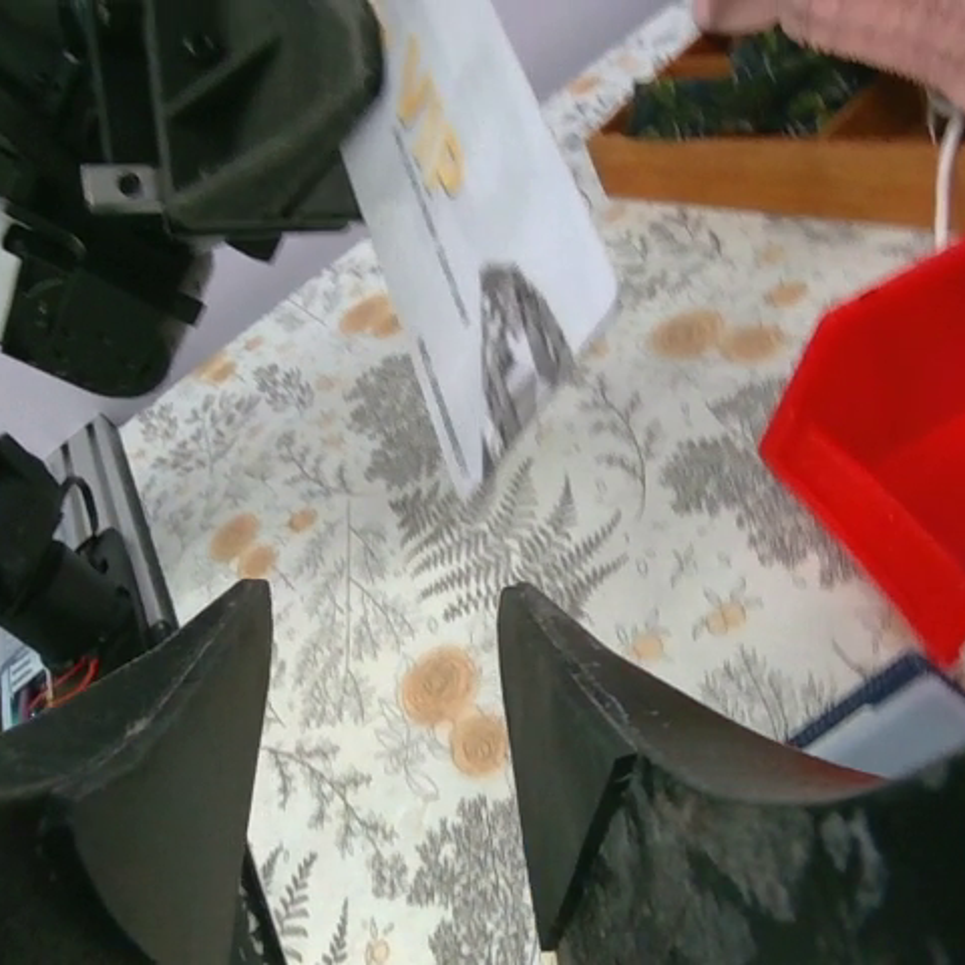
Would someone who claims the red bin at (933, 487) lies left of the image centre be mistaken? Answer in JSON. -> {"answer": "yes"}
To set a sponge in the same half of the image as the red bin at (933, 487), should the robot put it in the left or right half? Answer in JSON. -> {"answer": "right"}
